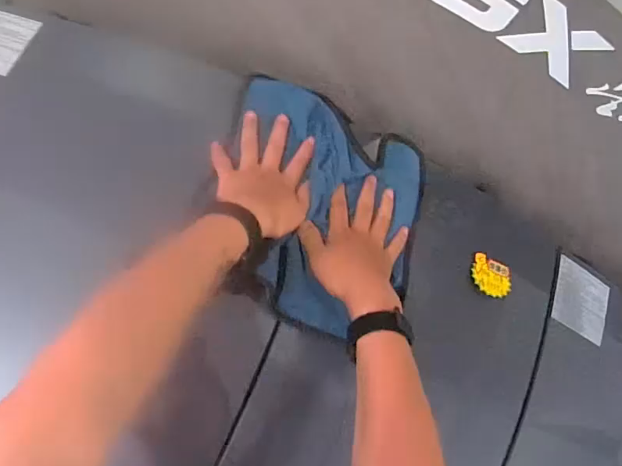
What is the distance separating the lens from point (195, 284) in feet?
1.09

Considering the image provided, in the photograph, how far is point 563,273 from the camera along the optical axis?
64.6 centimetres

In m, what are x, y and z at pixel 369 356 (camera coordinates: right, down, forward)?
(0.054, 0.104, 0.406)

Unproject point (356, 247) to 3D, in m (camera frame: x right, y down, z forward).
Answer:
(0.050, 0.015, 0.532)

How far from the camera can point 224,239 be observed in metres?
0.39

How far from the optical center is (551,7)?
401 mm

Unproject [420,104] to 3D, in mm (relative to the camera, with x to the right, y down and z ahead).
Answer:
(156, -168, 622)

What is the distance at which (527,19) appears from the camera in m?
0.43

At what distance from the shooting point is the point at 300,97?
57.6cm

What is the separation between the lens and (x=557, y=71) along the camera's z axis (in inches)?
18.58

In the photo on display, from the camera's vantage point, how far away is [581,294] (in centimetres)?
64.2

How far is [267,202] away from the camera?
0.50 metres
